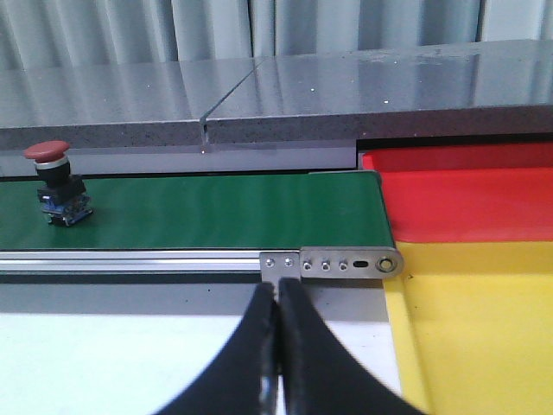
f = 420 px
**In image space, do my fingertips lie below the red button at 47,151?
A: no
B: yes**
B

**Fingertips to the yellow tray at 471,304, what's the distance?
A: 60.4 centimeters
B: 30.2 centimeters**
B

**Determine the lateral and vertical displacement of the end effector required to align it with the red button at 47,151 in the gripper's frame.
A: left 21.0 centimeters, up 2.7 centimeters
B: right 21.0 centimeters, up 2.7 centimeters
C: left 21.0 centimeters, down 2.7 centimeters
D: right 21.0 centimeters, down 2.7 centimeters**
C

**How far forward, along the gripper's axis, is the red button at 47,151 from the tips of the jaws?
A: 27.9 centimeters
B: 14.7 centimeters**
A

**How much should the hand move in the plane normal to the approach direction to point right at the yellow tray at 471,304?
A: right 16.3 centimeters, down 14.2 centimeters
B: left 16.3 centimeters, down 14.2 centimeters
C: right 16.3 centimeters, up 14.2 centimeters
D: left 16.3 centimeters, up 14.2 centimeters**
A

